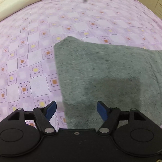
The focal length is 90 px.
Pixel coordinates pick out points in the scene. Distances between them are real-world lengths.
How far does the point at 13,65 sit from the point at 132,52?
0.324 m

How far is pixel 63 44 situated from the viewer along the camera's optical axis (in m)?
0.232

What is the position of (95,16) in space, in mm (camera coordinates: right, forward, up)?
(57, 293, 241)

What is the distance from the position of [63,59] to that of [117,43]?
0.152 meters

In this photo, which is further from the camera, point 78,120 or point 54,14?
point 54,14

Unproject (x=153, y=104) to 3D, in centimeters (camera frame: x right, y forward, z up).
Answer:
(16.5, 16.4, -4.9)

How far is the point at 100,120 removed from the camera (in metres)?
0.164

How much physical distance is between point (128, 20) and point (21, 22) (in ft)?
1.555

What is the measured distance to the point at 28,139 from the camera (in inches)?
1.85

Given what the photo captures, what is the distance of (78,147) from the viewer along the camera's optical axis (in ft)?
0.155

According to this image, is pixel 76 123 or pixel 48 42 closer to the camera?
pixel 76 123

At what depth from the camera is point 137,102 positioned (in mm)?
168

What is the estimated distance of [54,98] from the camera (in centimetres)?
18.3

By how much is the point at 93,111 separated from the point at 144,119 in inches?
4.14

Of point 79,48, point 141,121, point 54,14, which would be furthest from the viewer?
point 54,14

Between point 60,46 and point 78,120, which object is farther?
point 60,46

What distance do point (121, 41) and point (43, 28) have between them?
10.02 inches

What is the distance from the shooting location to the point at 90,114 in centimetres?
16.7

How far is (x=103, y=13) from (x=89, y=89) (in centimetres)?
32.0

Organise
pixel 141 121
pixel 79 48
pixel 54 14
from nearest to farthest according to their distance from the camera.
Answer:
pixel 141 121 → pixel 79 48 → pixel 54 14

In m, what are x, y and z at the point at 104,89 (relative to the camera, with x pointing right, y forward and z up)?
(0.045, 0.178, -0.016)

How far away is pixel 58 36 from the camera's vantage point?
248 millimetres

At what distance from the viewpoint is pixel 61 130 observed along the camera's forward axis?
6.2 cm
